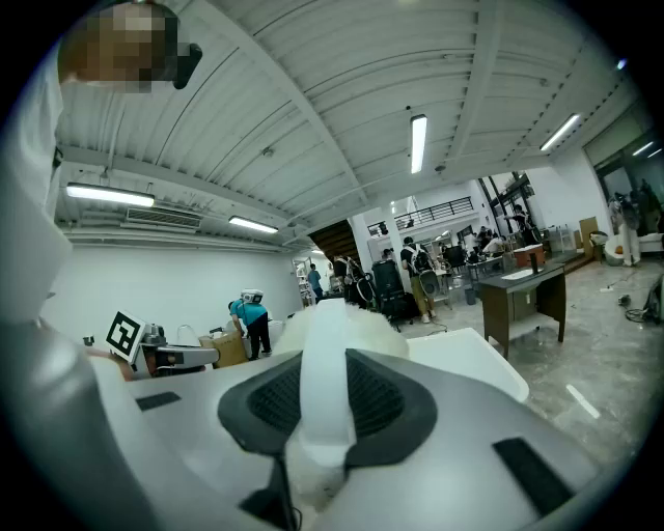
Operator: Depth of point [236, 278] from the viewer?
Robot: 134.9 in.
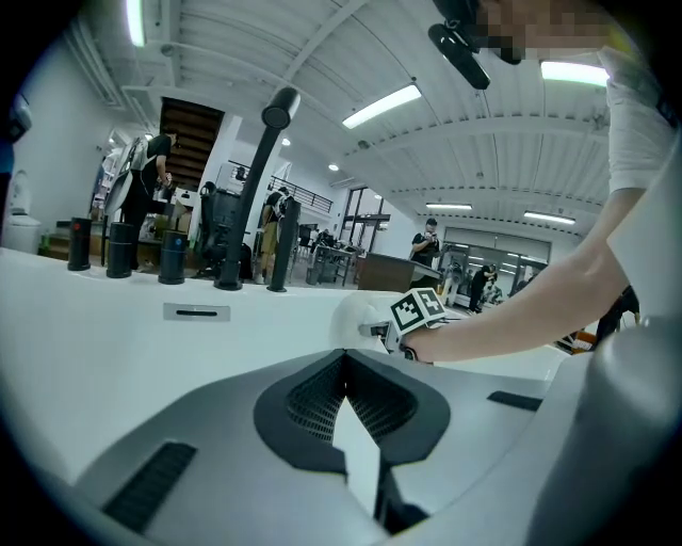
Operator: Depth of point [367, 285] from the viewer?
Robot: 52.2 in.
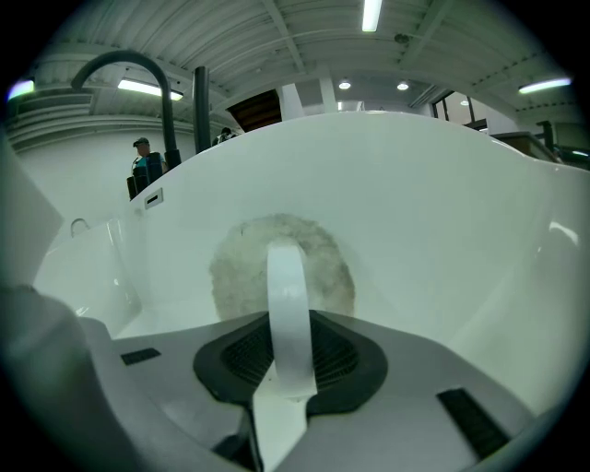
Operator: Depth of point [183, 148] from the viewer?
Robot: 103.3 in.
